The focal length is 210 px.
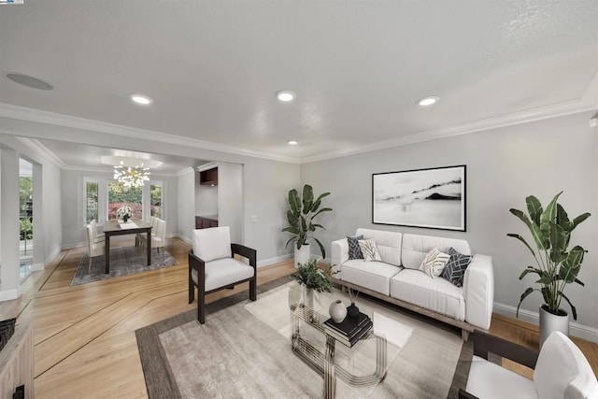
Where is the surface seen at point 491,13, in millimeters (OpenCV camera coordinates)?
(1068, -1029, 1159)

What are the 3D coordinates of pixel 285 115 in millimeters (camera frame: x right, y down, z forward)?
(-165, -1026, 2555)

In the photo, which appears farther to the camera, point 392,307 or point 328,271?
point 392,307

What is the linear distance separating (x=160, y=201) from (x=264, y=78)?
7.75 meters

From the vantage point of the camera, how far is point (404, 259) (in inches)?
123

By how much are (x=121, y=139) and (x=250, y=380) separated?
3344mm

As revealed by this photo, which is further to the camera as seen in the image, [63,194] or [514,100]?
[63,194]

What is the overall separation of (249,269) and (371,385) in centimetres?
192

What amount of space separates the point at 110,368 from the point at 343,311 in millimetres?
2091

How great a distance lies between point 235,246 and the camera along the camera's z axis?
134 inches

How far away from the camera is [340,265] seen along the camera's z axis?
3.25m

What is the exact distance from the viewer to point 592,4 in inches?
43.4

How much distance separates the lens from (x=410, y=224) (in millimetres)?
3443

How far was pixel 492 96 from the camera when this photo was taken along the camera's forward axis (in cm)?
212

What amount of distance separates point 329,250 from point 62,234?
748cm

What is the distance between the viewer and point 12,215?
119 inches

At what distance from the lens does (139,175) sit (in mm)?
5668

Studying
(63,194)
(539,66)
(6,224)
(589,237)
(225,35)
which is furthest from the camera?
(63,194)

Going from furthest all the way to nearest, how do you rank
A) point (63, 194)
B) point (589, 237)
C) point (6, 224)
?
1. point (63, 194)
2. point (6, 224)
3. point (589, 237)

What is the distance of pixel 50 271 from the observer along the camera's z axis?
13.5 feet

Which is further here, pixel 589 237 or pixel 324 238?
pixel 324 238

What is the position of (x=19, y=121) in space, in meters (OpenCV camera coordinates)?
(-3.12, -0.87, 2.33)

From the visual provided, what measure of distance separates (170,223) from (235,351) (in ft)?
23.2
